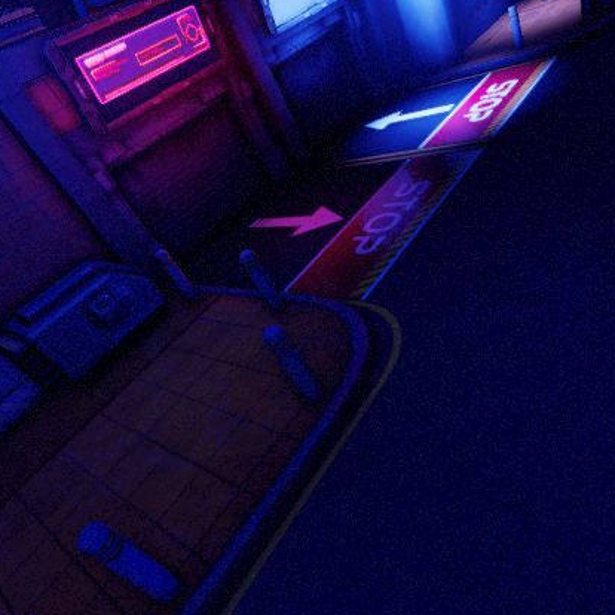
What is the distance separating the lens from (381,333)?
6.19 metres

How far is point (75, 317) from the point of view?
8.04 m

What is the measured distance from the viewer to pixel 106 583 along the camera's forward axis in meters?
4.87

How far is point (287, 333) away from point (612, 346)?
4098 millimetres

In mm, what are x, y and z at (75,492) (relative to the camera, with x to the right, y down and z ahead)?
(-2843, 2304, 6247)

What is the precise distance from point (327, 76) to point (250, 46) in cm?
368

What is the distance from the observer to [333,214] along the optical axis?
9936 millimetres

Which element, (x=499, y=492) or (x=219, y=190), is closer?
(x=499, y=492)

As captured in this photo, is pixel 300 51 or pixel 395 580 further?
pixel 300 51

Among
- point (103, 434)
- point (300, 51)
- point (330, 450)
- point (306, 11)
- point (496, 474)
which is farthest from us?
point (300, 51)

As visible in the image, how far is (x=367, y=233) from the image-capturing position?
28.1 feet

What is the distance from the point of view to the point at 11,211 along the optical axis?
8825 millimetres

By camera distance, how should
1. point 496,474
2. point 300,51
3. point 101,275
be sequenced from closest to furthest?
point 496,474 → point 101,275 → point 300,51

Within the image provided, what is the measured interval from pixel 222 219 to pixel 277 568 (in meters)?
9.46

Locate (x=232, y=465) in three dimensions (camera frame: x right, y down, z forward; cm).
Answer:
(-79, 173, 530)

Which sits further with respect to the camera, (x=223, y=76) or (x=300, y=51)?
(x=300, y=51)

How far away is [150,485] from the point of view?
5.69 meters

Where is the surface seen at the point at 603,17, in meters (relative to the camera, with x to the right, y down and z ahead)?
(7.76, -7.59, 11.70)

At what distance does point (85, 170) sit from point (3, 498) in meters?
5.92

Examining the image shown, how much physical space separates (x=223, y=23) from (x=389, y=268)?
7704 mm

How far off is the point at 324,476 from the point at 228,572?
3.97ft

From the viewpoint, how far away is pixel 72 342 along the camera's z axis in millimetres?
8037

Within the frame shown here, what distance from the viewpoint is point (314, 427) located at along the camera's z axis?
5169 mm
